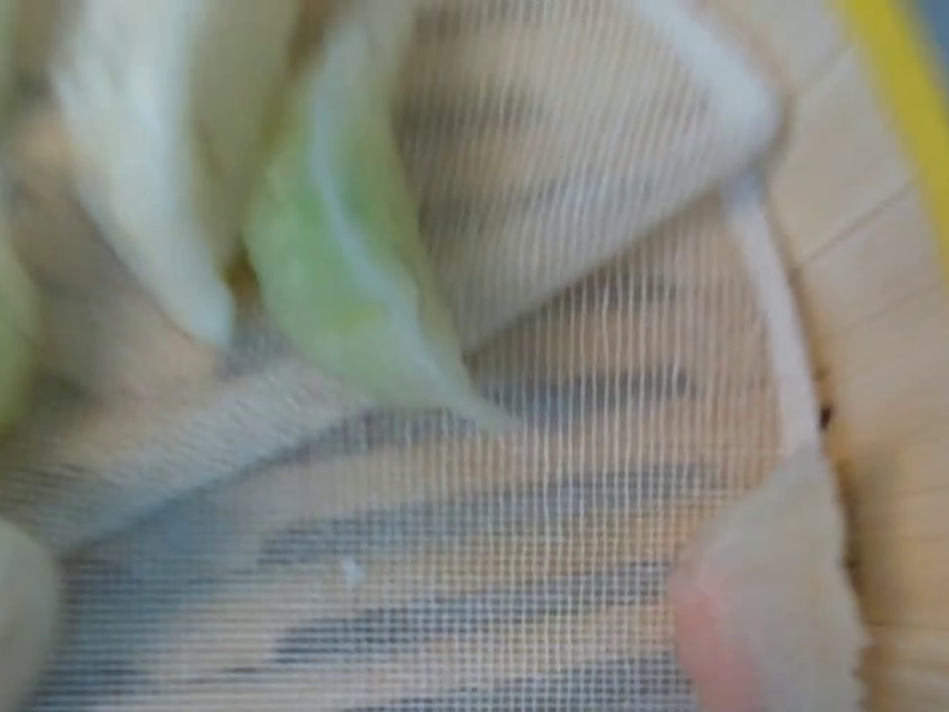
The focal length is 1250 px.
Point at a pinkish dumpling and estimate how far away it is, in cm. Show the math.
Location: (771, 639)
Edge pixels: (683, 669), (864, 633)
Apparent size = sqrt((864 - 683)**2 + (669 - 633)**2) = 185 px
Actual size ~ 2.4 cm
Distance = focal length * actual size / apparent size = 1250 * 2.4 / 185 = 16.2 cm
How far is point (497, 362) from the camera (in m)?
0.17
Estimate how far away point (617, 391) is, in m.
0.17
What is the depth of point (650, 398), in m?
0.17
